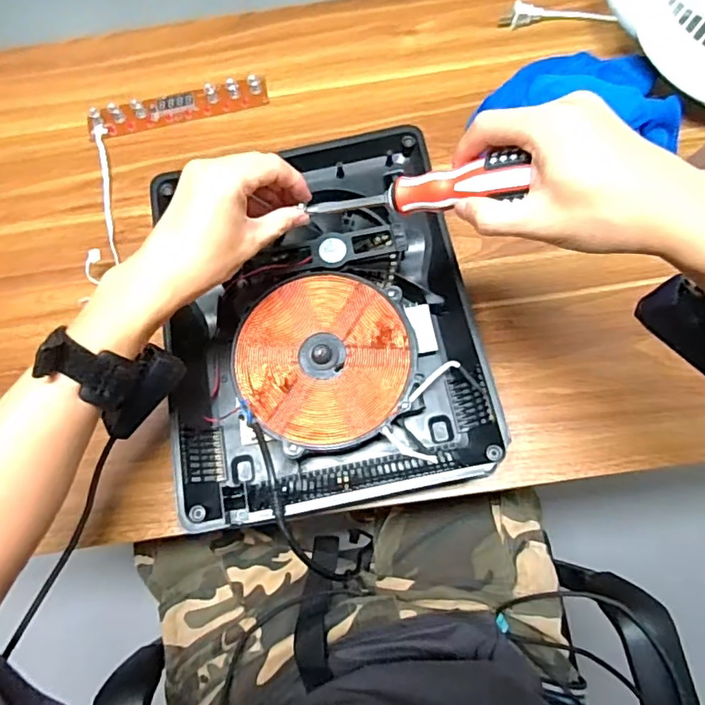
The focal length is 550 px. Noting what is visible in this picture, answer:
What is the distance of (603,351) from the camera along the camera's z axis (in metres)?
0.529

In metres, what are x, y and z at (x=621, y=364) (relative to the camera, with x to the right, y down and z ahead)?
(0.254, 0.011, 0.516)

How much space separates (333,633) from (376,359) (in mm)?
316

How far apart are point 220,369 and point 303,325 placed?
9.7cm

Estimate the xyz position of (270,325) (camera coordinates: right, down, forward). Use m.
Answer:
(-0.073, -0.024, 0.486)

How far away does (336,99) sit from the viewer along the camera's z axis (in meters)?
0.625

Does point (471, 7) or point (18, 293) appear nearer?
point (18, 293)

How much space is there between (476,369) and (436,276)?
0.102 metres

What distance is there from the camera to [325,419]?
459 mm

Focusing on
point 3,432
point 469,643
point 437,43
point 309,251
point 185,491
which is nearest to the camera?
point 3,432

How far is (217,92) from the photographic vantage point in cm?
62.5

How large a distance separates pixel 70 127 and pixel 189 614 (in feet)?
1.884

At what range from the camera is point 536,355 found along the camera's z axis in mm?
510

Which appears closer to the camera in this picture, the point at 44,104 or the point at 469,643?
the point at 469,643

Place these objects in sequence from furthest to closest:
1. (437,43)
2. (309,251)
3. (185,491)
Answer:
(437,43), (309,251), (185,491)

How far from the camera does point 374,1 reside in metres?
0.680

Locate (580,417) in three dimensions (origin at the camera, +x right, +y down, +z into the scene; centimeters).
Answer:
(20.8, 5.9, 49.8)

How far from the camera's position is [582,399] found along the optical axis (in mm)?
501

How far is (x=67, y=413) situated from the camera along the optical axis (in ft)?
1.118

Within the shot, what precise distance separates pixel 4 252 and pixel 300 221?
15.11 inches

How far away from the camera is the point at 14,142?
0.626 meters

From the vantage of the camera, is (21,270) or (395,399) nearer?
(395,399)

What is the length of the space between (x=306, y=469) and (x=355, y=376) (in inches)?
3.66
